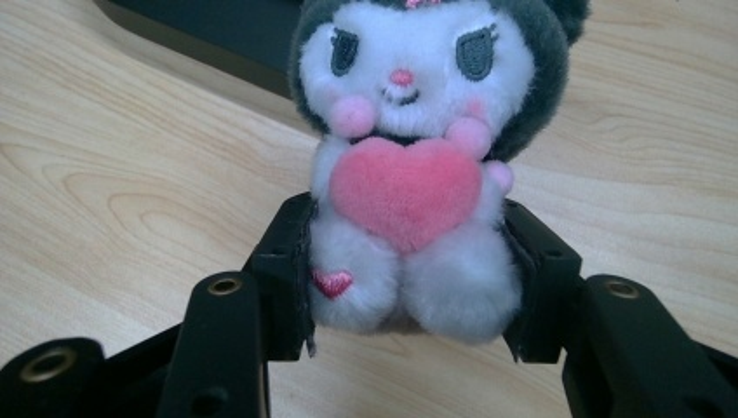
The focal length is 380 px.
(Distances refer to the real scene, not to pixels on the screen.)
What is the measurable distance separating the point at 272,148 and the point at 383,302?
152 mm

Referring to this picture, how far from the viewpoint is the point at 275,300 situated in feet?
0.242

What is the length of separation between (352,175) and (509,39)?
39 mm

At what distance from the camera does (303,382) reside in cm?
17.3

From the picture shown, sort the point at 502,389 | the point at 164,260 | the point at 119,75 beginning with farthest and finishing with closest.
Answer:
the point at 119,75, the point at 164,260, the point at 502,389

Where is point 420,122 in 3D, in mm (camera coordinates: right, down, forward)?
(10, -17, 74)

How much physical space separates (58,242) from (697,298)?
319mm

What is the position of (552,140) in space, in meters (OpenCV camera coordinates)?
(0.099, -0.037, 0.202)

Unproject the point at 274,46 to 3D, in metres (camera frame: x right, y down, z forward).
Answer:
(-0.055, -0.095, 0.221)

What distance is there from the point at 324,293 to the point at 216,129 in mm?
164

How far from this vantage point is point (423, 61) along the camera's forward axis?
72mm

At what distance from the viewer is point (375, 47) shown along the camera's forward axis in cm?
7.3

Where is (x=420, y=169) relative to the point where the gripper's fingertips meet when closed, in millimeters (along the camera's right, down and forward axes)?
(1, -14, -44)

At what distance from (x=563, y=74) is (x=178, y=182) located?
19.0cm

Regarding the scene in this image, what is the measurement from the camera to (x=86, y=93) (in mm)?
219

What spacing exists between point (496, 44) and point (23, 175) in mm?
253

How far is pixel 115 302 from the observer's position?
0.186 m

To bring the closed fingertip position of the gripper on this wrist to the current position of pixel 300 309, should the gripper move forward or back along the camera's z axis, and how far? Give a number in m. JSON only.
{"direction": "back", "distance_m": 0.036}

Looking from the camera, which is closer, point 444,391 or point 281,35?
point 444,391

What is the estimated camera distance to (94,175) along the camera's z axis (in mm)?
205

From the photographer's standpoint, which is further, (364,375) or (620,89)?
(620,89)

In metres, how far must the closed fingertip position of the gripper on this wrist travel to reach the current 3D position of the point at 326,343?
0.091

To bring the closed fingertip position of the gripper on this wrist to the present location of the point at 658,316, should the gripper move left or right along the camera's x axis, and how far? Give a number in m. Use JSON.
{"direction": "right", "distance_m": 0.038}

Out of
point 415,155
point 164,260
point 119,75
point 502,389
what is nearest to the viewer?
point 415,155

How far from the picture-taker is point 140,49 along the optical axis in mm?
226

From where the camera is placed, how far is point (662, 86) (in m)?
0.210

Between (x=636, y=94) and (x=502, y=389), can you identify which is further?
(x=636, y=94)
